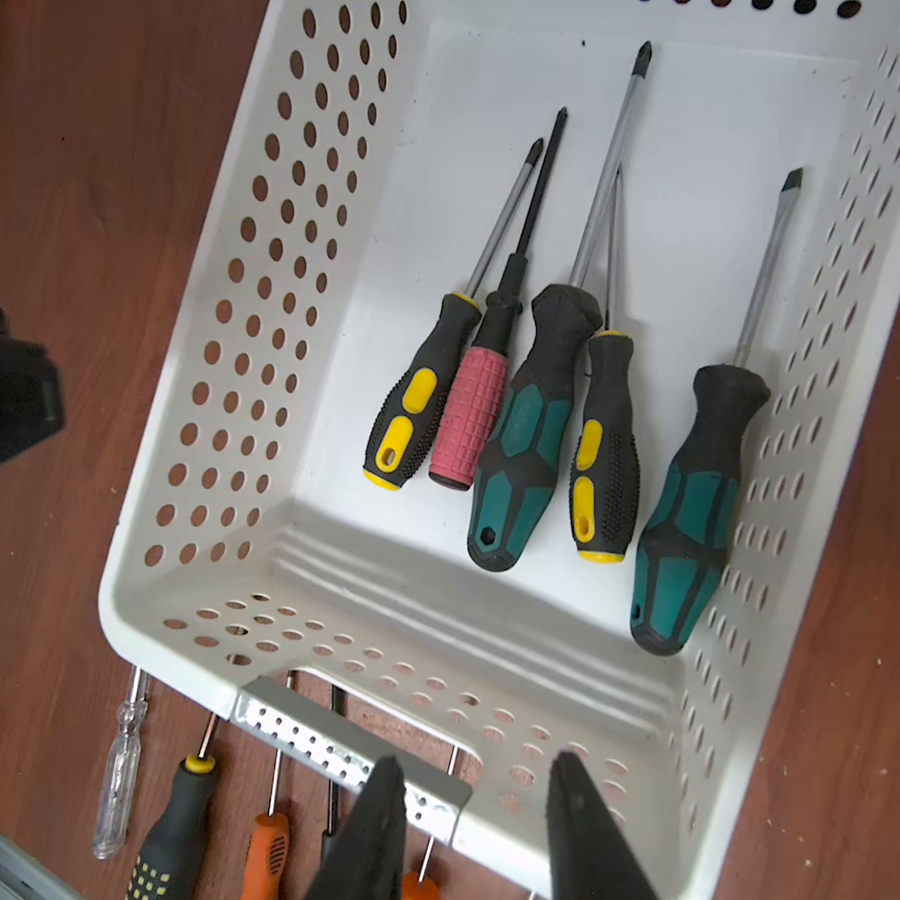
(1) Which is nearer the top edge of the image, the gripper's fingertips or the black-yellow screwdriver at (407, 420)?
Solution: The black-yellow screwdriver at (407, 420)
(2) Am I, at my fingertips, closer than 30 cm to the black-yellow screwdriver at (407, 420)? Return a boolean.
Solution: True
